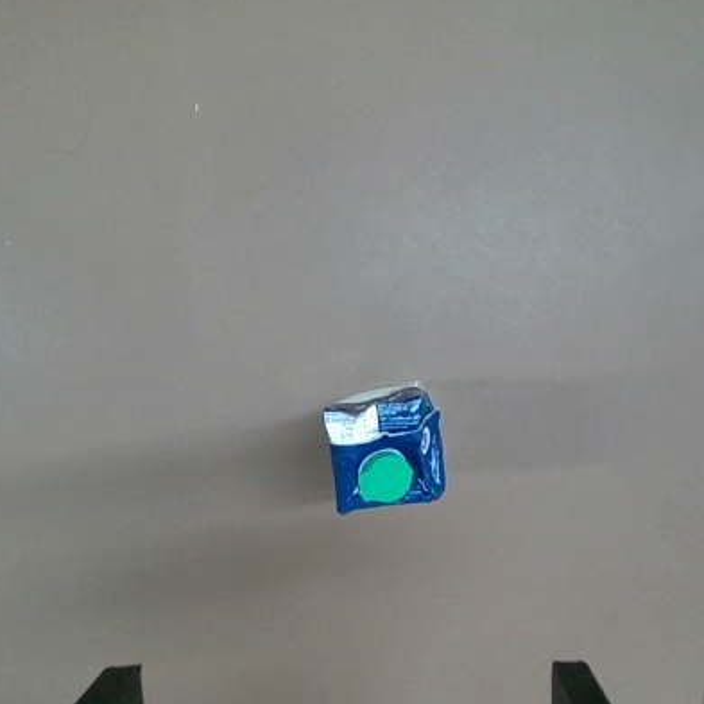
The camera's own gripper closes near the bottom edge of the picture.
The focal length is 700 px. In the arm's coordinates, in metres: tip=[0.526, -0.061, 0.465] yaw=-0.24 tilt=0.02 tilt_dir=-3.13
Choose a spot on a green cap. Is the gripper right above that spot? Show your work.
Green cap: at (382, 473)
Spot straight below the gripper: (379, 468)
Gap right in the picture ≈ 0.001 m
Gap up in the picture ≈ -0.004 m
Picture right, in the arm's axes = (cos(yaw), sin(yaw)) = (cos(-0.24), sin(-0.24)) = (0.971, -0.238)
Picture up, in the arm's axes = (-sin(yaw), cos(yaw)) = (0.238, 0.971)
Move = gap right * picture right + gap up * picture up = 0.001 * (0.971, -0.238) + (-0.004) * (0.238, 0.971) = (0.000, -0.004) m
Target = tip + move = (0.526, -0.061) + (0.000, -0.004) = (0.526, -0.065) m
Distance to move = sqrt(0.000^2 + (-0.004)^2) = 0.004 m
Lined up (within 0.02 m)? 0.004 < 0.02, so yes
